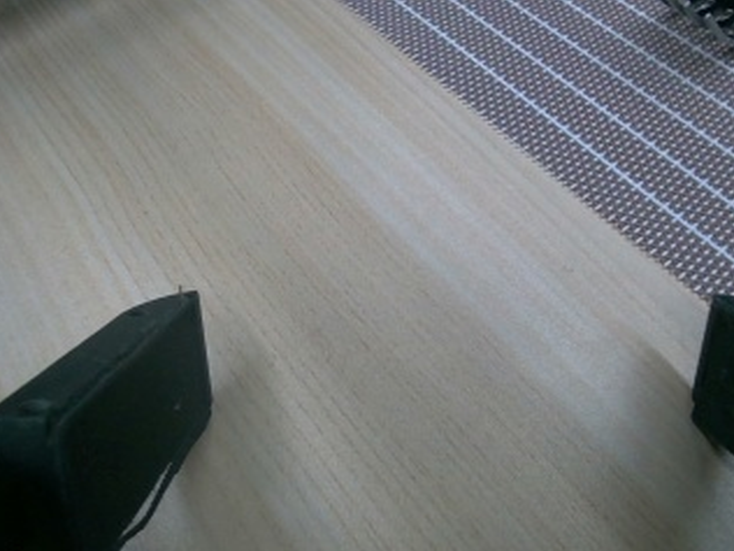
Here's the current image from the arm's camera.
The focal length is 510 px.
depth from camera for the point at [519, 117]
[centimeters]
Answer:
Its depth is about 13 centimeters.
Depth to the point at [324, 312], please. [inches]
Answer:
Somewhere near 4 inches.
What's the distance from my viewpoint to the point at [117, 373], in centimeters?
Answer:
It's roughly 6 centimeters from the lens.
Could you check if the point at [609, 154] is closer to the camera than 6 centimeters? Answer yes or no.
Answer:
no
